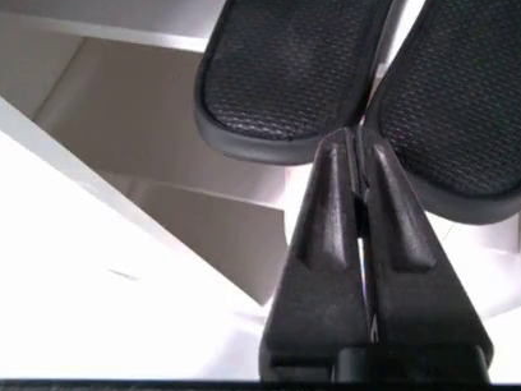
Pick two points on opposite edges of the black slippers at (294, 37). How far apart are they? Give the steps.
Real size: about 8.3 cm
Edge pixels: (223, 13), (374, 64)
Size in pixels = sqrt((374 - 223)^2 + (64 - 13)^2) = 159 px
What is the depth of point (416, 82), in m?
0.190
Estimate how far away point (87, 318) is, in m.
0.787
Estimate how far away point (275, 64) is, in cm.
20.2
